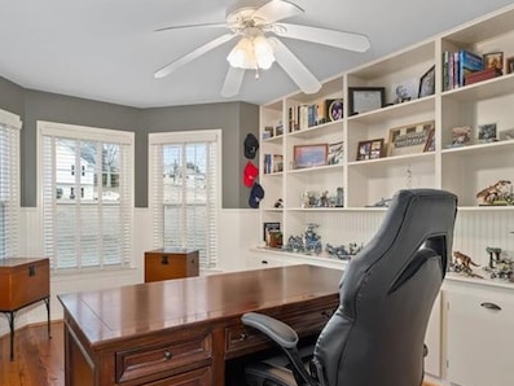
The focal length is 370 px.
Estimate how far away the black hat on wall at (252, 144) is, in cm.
435.2
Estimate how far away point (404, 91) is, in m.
3.14
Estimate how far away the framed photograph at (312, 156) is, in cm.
397.9
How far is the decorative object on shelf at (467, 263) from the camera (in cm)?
255.7
